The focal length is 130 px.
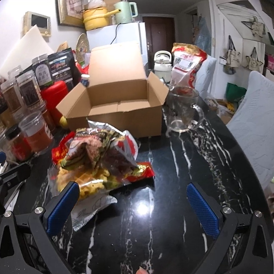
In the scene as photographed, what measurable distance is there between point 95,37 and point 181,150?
3.815 ft

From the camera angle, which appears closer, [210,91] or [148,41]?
[210,91]

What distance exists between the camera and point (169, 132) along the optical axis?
34.6cm

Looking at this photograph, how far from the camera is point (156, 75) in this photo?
2.202 feet

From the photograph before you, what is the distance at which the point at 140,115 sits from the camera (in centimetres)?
28.7

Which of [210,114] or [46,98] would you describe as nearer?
[46,98]

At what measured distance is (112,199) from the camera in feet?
0.594

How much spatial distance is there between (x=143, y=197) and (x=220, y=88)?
2317 mm

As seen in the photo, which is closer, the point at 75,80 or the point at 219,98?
the point at 75,80

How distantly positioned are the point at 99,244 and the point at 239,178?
0.307 metres

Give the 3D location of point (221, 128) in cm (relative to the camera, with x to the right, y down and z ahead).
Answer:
(26.5, -2.9, 34.6)

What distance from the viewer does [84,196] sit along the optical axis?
0.155 meters

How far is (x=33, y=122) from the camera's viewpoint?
10.24 inches

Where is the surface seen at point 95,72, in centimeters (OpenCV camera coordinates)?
(-16.8, -26.7, 46.7)

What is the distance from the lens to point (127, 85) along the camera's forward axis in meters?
0.471

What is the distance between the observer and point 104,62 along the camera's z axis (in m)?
0.478

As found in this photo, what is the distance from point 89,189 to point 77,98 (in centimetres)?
30.9
